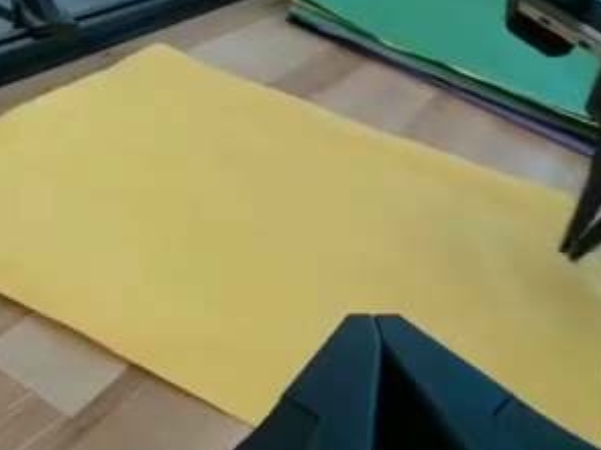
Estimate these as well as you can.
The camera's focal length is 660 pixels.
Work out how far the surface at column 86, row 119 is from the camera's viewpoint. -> It's 37 cm away.
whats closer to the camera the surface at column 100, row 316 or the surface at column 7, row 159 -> The surface at column 100, row 316 is closer to the camera.
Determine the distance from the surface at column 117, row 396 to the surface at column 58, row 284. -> Roughly 6 cm.
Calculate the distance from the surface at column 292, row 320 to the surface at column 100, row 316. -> About 8 cm, straight-line.
